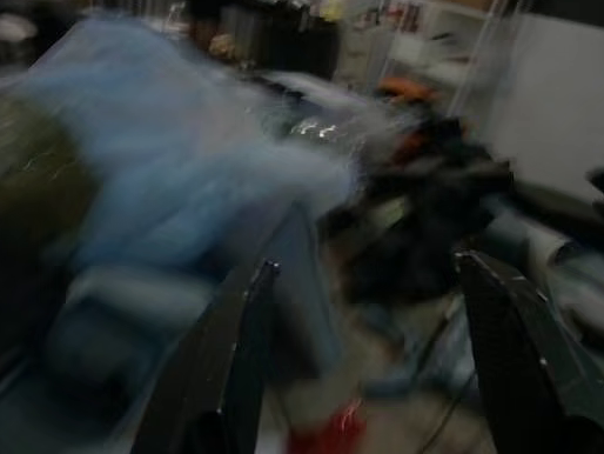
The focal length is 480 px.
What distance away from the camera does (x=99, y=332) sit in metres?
0.18

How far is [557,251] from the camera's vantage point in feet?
1.26

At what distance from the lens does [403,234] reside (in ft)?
1.10

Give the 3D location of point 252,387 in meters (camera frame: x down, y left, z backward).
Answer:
(0.028, 0.009, -0.086)

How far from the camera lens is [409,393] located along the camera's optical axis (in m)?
0.23

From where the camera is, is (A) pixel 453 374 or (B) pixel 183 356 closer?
(B) pixel 183 356

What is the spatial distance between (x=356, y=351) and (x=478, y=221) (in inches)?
6.71

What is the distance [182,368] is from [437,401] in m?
0.19

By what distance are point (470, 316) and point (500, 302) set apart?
0.056ft

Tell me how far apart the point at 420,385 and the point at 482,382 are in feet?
0.51

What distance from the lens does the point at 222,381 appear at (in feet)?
0.23

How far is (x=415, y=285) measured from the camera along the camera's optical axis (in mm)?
308

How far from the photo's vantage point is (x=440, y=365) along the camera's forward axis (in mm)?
253

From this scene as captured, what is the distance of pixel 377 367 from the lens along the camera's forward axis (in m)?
0.25

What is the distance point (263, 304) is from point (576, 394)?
0.187 ft

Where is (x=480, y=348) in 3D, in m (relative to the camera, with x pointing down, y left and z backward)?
(0.025, -0.036, -0.096)

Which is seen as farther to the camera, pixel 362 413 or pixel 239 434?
pixel 362 413

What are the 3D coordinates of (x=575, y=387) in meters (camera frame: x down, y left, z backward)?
(0.024, -0.041, -0.069)

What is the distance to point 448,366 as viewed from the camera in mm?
253

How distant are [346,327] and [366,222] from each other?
10.8 cm
